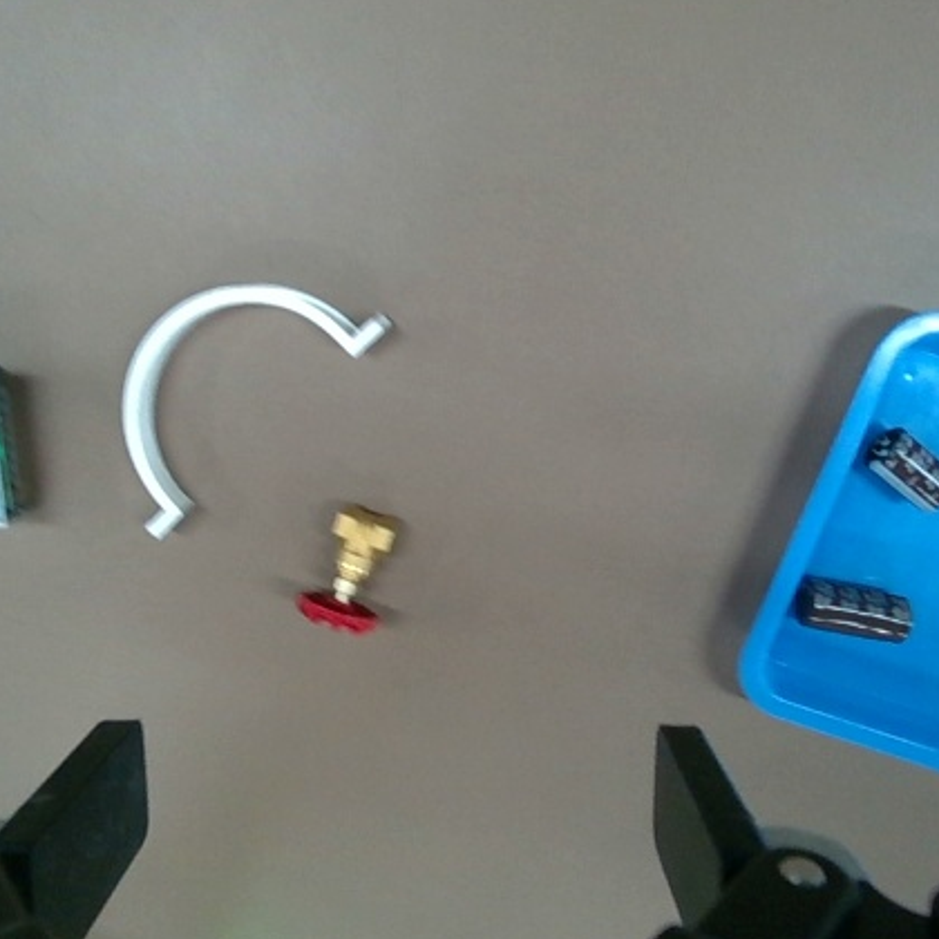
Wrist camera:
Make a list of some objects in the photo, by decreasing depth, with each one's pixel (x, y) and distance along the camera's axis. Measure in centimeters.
1. brass valve: [365, 535], 53.1 cm
2. white curved plastic handle: [168, 332], 52.4 cm
3. black rectangular component: [875, 613], 51.6 cm

